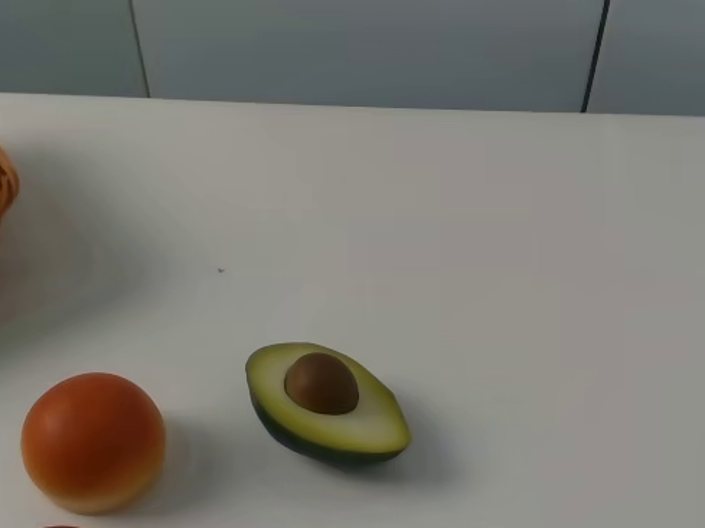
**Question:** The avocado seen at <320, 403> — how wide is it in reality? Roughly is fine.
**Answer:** ~2 inches

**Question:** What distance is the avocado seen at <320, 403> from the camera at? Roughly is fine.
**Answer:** ~17 inches

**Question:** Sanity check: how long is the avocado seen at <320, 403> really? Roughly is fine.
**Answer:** ~4 inches

